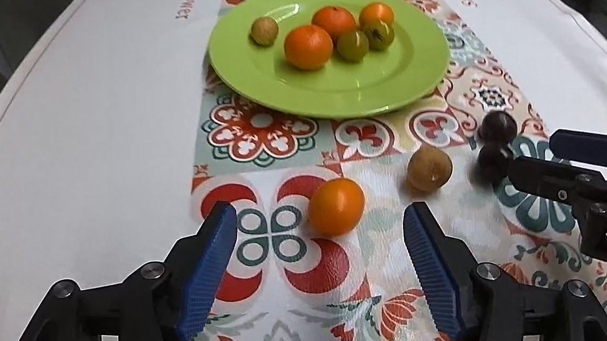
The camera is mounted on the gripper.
In pixel coordinates, is x of the round orange fruit near (x=337, y=204) minus x of the small tan fruit near (x=429, y=169) negative or positive?
negative
Which side of the small tan fruit near (x=429, y=169) would I tap, left or right as seen in the image, to move it closer to the round orange fruit near (x=337, y=204)?
right
